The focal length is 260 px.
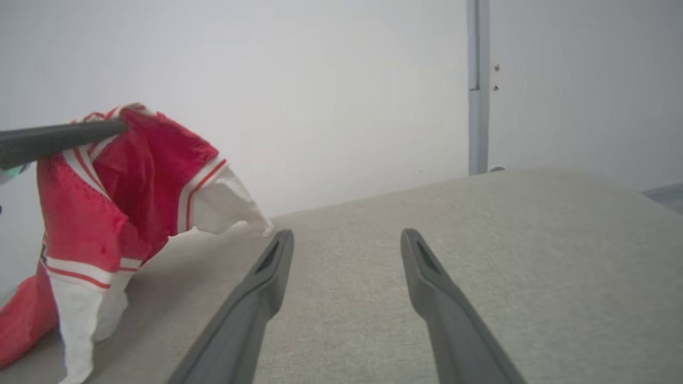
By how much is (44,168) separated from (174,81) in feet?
1.09

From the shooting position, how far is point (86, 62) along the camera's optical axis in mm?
414

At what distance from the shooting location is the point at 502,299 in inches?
8.11

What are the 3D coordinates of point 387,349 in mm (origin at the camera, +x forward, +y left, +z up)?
(198, -36, -120)

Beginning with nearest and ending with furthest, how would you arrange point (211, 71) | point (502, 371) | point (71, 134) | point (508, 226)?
point (502, 371) < point (71, 134) < point (508, 226) < point (211, 71)

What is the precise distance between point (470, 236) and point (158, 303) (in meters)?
0.34

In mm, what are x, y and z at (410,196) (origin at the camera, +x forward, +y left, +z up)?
(372, -99, -8)

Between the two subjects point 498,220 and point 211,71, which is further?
point 211,71

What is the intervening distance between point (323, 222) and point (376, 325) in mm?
170

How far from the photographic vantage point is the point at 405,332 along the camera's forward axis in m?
0.20

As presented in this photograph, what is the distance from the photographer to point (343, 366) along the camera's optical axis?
0.19 metres

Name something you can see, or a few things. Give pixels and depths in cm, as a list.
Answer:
- garment (138, 175): 22.4 cm

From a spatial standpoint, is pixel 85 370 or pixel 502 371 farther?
pixel 85 370

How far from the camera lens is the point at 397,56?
1.457 ft

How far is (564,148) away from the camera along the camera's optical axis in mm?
568

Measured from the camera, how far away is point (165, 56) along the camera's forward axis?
42.4 centimetres

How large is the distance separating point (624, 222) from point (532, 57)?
0.39m

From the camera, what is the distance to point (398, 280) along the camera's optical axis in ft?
0.81
